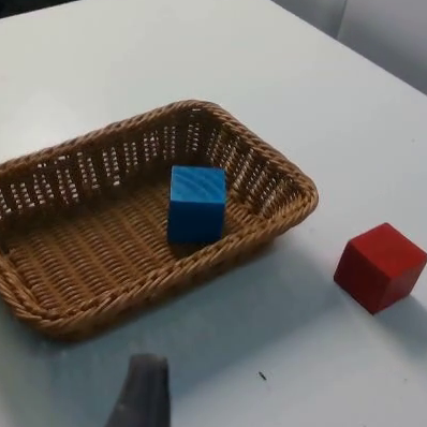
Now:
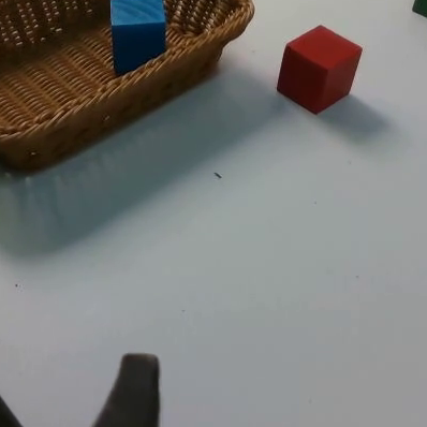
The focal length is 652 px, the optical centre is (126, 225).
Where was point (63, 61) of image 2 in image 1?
[117, 220]
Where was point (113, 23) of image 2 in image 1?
[172, 197]
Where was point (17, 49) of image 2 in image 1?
[73, 201]
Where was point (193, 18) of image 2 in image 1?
[253, 190]
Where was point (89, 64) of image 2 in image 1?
[142, 227]
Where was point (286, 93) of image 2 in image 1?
[343, 286]
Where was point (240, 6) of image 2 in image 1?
[304, 195]
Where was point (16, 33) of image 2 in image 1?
[73, 186]
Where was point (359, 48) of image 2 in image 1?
[426, 255]
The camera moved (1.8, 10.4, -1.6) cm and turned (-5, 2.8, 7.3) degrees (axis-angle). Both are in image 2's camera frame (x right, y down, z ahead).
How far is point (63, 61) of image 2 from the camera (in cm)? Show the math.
Same point in image 1: (117, 220)
Lens distortion: small
Without the rotation = (117, 220) rotated by (5, -2.8, -7.3) degrees = (81, 166)
Disparity in y = 166 − 61 = 105 px
Pixels from centre = 166 − 225 = -59 px
Depth = (focal length × move down − pixels from centre × move ahead) / disparity = (652 × 10.4 − (-59) × (-1.6)) / 105 = (6780.8 − 94.4) / 105 = 6686.4 / 105 = 63.7 cm
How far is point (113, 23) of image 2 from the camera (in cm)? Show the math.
Same point in image 1: (172, 197)
Lens distortion: small
Without the rotation = (172, 197) rotated by (5, -2.8, -7.3) degrees = (133, 136)
Disparity in y = 136 − 23 = 113 px
Pixels from centre = 136 − 225 = -89 px
Depth = (focal length × move down − pixels from centre × move ahead) / disparity = (652 × 10.4 − (-89) × (-1.6)) / 113 = (6780.8 − 142.4) / 113 = 6638.4 / 113 = 58.7 cm
